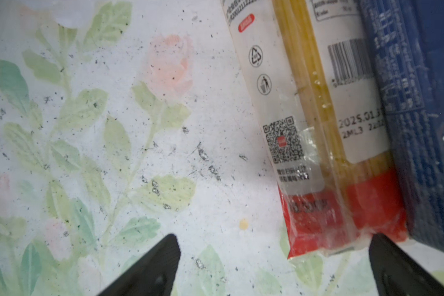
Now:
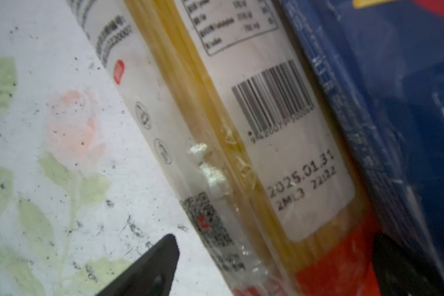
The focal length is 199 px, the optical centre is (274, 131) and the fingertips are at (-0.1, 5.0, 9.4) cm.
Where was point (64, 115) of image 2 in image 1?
[163, 54]
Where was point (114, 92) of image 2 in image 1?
[210, 41]
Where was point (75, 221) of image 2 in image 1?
[152, 141]
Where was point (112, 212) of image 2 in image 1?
[186, 137]
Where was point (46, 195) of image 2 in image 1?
[131, 116]
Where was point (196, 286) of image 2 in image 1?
[245, 208]
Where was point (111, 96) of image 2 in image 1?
[205, 44]
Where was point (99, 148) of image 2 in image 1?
[187, 84]
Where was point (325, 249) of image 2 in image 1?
[370, 175]
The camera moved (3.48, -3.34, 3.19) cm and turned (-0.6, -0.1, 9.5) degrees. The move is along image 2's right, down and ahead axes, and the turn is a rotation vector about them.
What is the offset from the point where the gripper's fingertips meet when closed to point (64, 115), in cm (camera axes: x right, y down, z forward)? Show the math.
Match in image 1: (163, 54)
Lens distortion: small
Without the rotation = (163, 54) rotated by (0.6, 0.1, -9.5) degrees = (152, 71)
Disparity in x = 152 - 64 = 88 px
Pixels from centre = 152 - 274 = -122 px
Depth = (focal length × move right - pixels from centre × move ahead) / disparity = (199 × 3.48 - (-122) × 3.19) / 88 = (692.52 - (-389.18)) / 88 = 1081.7 / 88 = 12.3 cm
Right of the camera = (x - centre x) × depth / focal length = (64 - 274) × 12.3 / 199 = -13.0 cm
Down from the camera = (y - centre y) × depth / focal length = (115 - 131) × 12.3 / 199 = -1.0 cm
Offset = (right, down, depth) - fingertips = (-13.0, -1.0, 12.3) - (-0.1, 5.0, 9.4) = (-12.9, -6.0, 2.9) cm
Between the fingers? no
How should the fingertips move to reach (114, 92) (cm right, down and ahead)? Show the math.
Match in image 1: (210, 41)
Lens distortion: small
Without the rotation = (210, 41) rotated by (0.6, 0.1, -9.5) degrees = (196, 50)
Disparity in x = 196 - 114 = 82 px
Pixels from centre = 196 - 274 = -78 px
Depth = (focal length × move right - pixels from centre × move ahead) / disparity = (199 × 3.48 - (-78) × 3.19) / 82 = (692.52 - (-248.82)) / 82 = 941.34 / 82 = 11.5 cm
Right of the camera ≈ -9.3 cm
Down from the camera ≈ -2.1 cm
Offset = (right, down, depth) - fingertips = (-9.3, -2.1, 11.5) - (-0.1, 5.0, 9.4) = (-9.2, -7.1, 2.1) cm
Between the fingers? no
